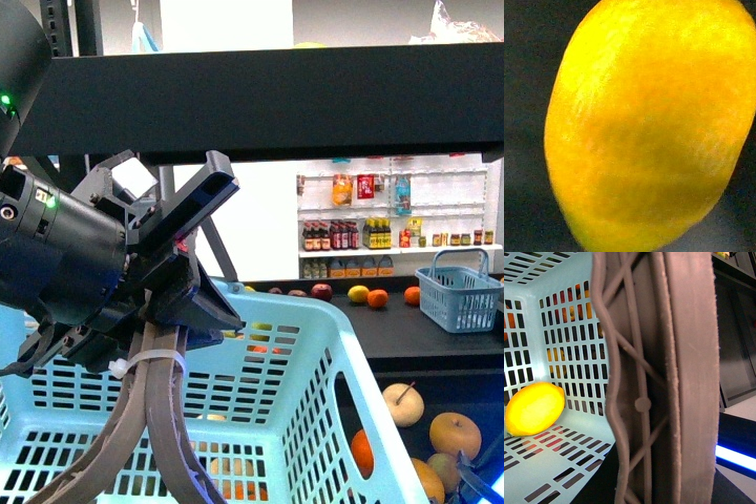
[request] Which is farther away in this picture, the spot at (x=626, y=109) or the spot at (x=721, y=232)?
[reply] the spot at (x=721, y=232)
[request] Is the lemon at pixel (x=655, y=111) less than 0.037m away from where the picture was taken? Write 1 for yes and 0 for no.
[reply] 0
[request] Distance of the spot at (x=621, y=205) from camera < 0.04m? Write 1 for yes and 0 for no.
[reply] 0
